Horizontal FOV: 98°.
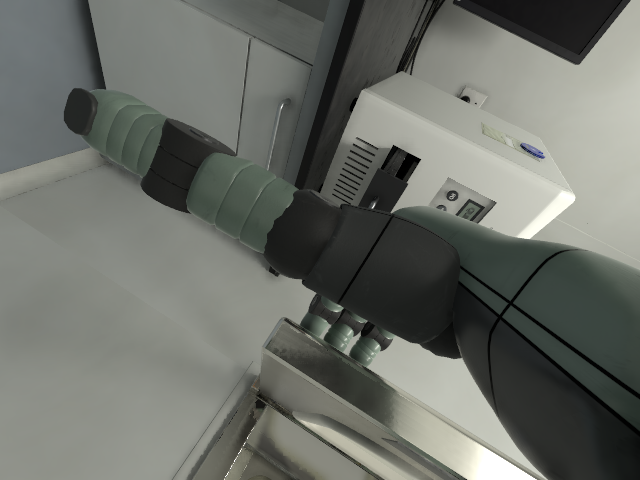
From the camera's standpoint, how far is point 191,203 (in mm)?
80

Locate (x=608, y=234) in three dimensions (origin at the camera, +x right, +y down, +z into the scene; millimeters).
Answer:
(1138, -22, 1095)

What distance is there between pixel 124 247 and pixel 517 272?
0.954 metres

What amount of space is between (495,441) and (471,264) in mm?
957

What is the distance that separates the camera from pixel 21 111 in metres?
0.757

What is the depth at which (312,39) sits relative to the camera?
2.448 feet

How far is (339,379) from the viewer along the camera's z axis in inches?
6.69

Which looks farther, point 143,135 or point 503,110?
point 503,110

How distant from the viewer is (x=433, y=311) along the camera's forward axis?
3.08 inches

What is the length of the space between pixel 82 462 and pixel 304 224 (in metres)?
0.709

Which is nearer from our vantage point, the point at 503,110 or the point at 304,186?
the point at 304,186

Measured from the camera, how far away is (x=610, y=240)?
1103mm

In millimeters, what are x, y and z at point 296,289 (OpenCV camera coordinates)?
(-75, 158, 885)

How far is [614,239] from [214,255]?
4.961ft

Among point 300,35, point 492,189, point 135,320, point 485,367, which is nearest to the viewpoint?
point 485,367

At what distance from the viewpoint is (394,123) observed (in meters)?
0.584

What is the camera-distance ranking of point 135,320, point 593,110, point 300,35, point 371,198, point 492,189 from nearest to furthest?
point 371,198
point 492,189
point 135,320
point 300,35
point 593,110

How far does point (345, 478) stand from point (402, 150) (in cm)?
80.0

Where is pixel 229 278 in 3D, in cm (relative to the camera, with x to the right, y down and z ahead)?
(-27.3, 11.6, 83.7)

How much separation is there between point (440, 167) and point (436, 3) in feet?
2.407

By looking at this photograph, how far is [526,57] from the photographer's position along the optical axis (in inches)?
36.17

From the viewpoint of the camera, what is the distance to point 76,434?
513 millimetres
